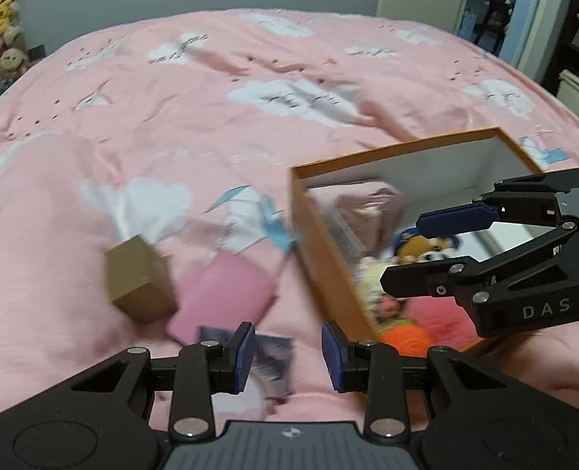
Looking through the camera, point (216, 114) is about 20 in away.
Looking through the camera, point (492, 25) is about 129 in away.
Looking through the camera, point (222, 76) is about 25 in away.
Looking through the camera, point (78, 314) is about 8 in away.
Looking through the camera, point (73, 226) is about 11 in away.
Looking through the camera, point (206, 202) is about 15 in away.
